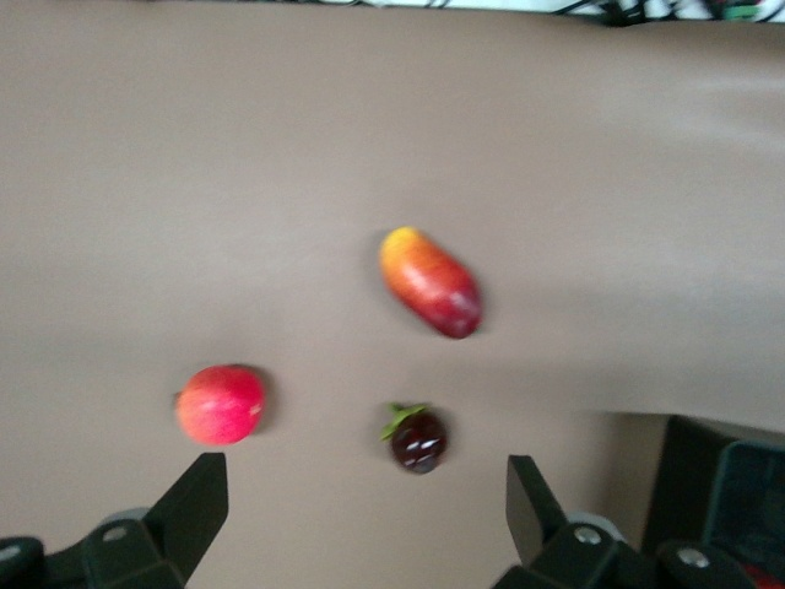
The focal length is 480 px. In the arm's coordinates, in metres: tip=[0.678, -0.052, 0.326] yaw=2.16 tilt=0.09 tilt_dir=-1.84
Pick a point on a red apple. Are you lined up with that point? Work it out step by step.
Red apple: at (218, 408)
Spot straight below the gripper: (406, 353)
Error right in the image ≈ -0.171 m
Error up in the image ≈ -0.041 m
Image right, in the arm's axes = (cos(yaw), sin(yaw)) = (cos(2.16), sin(2.16)) = (-0.556, 0.831)
Image up, in the arm's axes = (-sin(yaw), cos(yaw)) = (-0.831, -0.556)
Move = error right × image right + error up × image up = -0.171 × (-0.556, 0.831) + (-0.041) × (-0.831, -0.556) = (0.129, -0.119) m
Goal = tip + move = (0.678, -0.052) + (0.129, -0.119) = (0.807, -0.171) m
Distance to move = √(0.129² + (-0.119)²) = 0.176 m
Lined up (within 0.02 m)? 0.176 ≥ 0.02, so no
